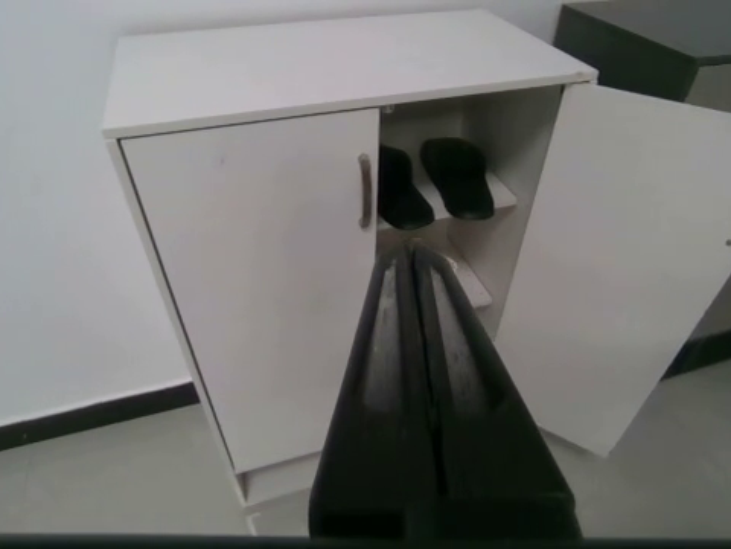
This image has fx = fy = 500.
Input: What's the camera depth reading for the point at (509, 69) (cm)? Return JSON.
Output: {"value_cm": 52}
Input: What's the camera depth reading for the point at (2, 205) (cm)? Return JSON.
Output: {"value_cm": 70}
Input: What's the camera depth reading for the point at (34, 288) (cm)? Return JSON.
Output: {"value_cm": 80}
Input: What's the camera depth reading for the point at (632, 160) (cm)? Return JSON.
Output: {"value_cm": 56}
